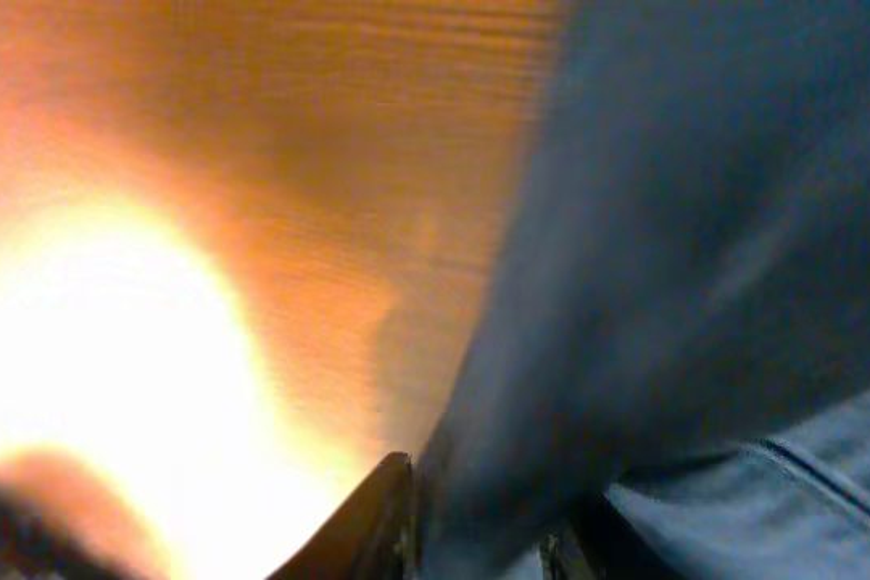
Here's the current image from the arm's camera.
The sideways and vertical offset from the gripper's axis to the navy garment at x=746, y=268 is 5 cm right and 4 cm up.
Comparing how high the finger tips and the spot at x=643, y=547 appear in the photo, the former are higher.
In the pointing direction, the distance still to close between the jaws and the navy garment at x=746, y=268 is 1 cm.
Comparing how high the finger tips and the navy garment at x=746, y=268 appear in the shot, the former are lower.
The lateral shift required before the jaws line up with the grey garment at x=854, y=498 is 7 cm right.
